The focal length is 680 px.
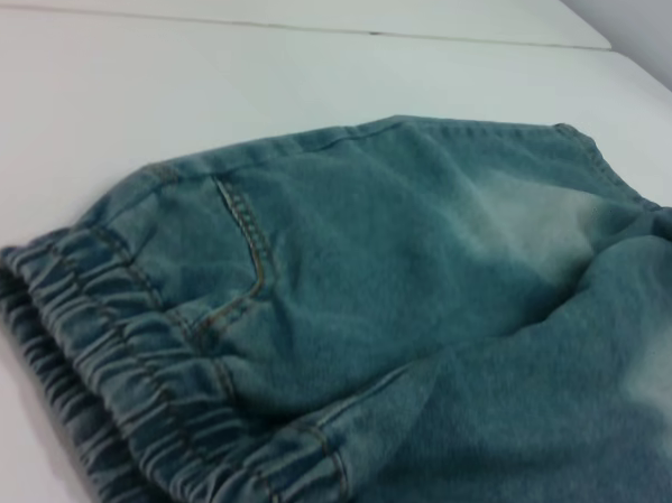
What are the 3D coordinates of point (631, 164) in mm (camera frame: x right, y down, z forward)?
(253, -75, 593)

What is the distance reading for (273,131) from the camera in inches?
15.32

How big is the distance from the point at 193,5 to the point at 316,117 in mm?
120

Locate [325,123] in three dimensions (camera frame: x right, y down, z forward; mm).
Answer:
(-6, -79, 420)

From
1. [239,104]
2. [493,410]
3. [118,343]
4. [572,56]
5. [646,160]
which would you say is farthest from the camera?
[572,56]

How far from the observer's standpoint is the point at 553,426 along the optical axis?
11.28 inches

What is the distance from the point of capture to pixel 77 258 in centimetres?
24.4

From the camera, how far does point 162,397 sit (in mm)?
218

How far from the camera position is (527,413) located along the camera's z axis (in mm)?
282

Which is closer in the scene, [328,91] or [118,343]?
[118,343]

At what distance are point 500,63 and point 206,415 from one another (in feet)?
1.673

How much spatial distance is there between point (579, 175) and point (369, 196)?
0.747ft

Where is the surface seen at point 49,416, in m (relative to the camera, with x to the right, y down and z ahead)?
(-0.090, 0.052, 0.217)

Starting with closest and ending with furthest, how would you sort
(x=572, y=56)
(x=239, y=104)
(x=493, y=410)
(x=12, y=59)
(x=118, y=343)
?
1. (x=118, y=343)
2. (x=493, y=410)
3. (x=12, y=59)
4. (x=239, y=104)
5. (x=572, y=56)

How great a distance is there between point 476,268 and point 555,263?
2.50 inches

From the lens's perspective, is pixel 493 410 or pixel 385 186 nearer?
pixel 493 410

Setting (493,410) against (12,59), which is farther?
(12,59)

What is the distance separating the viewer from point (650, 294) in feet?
1.264

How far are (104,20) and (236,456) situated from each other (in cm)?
28.6

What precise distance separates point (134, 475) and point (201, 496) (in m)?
0.023

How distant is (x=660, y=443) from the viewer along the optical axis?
1.047 feet

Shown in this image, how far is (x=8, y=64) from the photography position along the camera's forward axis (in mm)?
330

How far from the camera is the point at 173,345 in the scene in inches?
9.25
